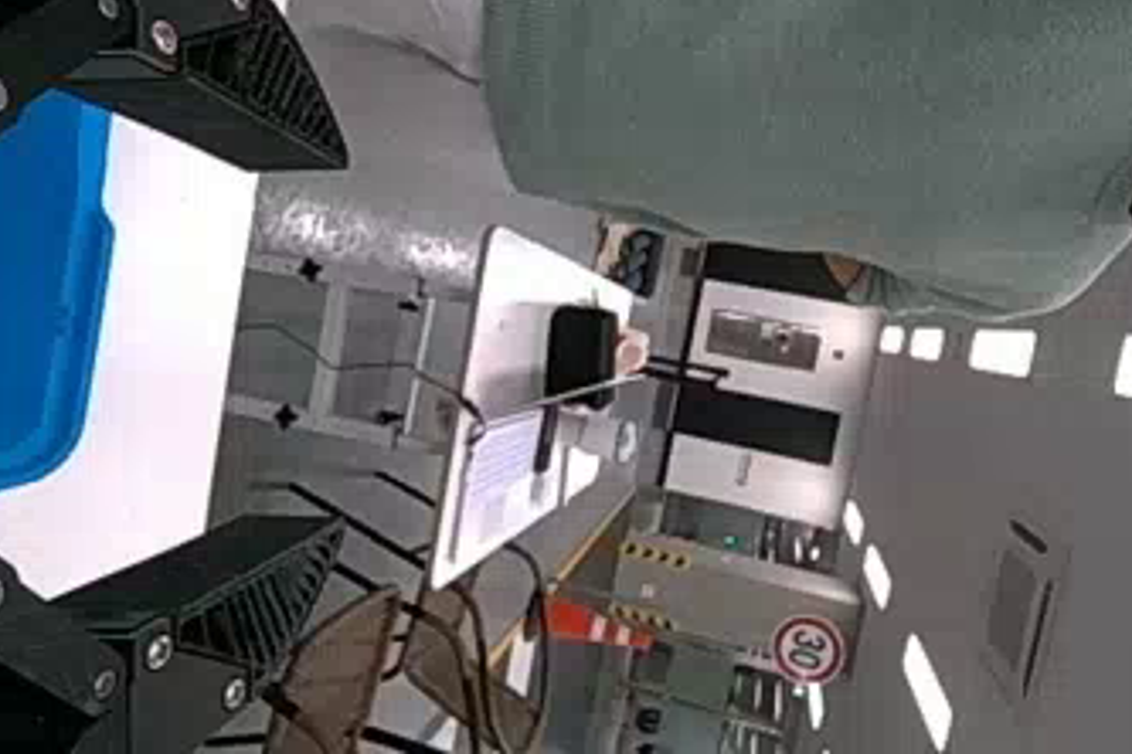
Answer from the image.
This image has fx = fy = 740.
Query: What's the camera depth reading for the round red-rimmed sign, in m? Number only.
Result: 4.64
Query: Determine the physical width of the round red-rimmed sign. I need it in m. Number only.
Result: 0.45
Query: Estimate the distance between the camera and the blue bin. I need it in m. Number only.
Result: 0.32
